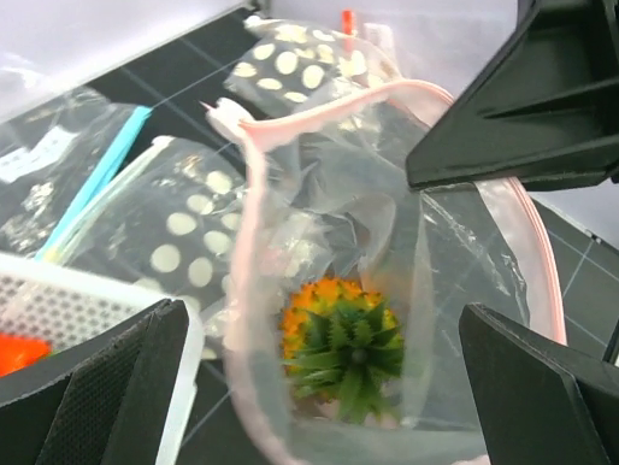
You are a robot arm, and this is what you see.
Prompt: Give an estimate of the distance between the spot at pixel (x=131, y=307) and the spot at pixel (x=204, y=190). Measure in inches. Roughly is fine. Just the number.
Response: 8

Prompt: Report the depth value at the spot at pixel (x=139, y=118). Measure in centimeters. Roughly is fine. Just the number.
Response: 57

